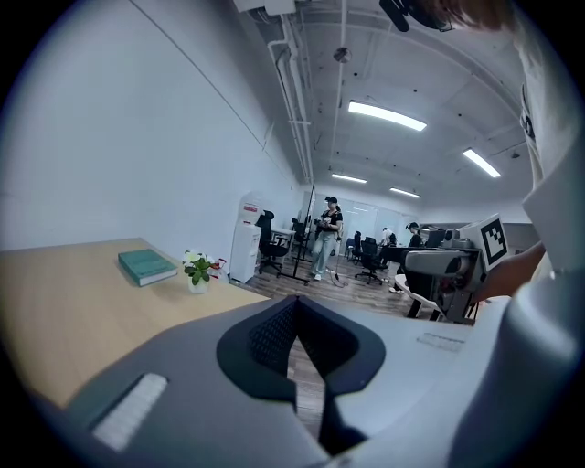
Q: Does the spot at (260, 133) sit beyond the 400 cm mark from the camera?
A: nope
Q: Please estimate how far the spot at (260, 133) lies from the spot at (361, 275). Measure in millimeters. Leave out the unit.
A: 3600
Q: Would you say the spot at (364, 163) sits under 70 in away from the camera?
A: nope
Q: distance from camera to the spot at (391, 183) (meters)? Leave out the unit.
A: 4.136
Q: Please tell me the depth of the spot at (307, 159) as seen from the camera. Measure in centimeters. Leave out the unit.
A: 342.7
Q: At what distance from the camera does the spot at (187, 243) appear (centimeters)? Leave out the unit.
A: 107.9
